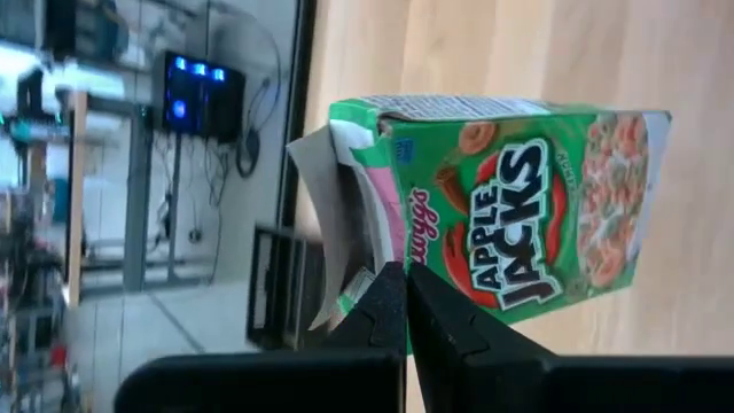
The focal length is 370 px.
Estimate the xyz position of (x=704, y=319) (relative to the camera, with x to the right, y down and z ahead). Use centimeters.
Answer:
(18.6, 6.1, 20.5)

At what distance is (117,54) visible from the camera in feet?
8.42

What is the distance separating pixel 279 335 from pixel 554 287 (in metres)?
0.39

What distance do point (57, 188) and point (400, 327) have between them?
2.60 metres

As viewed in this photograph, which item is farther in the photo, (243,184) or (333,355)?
(243,184)

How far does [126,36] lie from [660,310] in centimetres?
344.0

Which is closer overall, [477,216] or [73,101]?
[477,216]

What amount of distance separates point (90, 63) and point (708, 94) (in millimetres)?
3056

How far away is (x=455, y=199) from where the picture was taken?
0.388ft

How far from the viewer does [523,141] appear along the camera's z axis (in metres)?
0.12

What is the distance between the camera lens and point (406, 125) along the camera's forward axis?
0.11m

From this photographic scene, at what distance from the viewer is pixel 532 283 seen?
14.0cm

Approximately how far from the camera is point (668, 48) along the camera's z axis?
21.8 centimetres

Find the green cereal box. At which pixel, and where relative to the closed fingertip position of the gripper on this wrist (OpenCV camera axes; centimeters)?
[505, 212], offset (3.6, -1.8, 1.8)

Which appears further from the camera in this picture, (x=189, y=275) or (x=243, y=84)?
(x=189, y=275)

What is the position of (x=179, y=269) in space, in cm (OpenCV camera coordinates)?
(-151.2, 46.5, 293.2)

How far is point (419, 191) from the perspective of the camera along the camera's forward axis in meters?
0.11

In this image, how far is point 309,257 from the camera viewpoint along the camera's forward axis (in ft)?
1.28
